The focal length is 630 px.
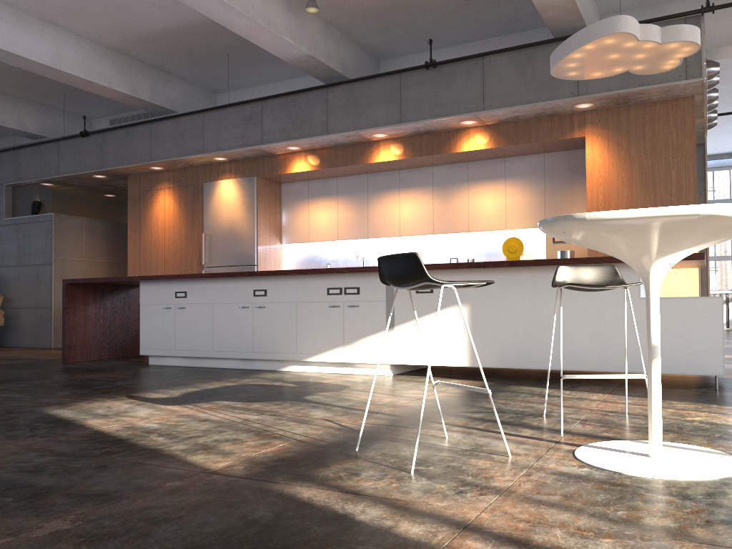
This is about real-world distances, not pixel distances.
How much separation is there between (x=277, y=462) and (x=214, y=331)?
414cm

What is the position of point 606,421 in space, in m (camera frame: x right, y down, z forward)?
(1.12, 0.70, 3.32)

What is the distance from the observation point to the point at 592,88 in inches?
251

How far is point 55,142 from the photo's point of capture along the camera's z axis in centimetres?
1007

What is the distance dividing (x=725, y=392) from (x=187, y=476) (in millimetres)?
3624

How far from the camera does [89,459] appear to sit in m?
2.60

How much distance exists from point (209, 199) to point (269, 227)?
98 centimetres

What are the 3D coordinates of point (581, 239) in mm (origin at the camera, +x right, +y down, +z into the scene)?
(730, -188, 2453)

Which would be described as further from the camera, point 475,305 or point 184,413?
point 475,305

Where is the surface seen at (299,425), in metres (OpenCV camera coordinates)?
(-0.48, 0.71, 3.29)

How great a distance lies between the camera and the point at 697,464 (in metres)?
2.40

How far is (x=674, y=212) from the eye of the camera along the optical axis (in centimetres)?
213

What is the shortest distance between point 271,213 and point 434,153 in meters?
2.74

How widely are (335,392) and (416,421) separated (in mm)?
1263

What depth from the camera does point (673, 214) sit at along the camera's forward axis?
84.3 inches

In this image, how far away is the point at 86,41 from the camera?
25.8ft

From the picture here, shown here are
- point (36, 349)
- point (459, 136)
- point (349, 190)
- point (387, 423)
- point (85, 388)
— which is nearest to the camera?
point (387, 423)

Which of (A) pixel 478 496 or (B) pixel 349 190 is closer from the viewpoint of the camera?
(A) pixel 478 496

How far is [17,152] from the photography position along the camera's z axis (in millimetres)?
10499

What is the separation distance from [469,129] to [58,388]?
508 centimetres

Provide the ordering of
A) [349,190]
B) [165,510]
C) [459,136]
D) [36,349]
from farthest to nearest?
[36,349]
[349,190]
[459,136]
[165,510]

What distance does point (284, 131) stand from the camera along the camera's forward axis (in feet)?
26.5

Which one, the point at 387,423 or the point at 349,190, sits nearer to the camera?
the point at 387,423
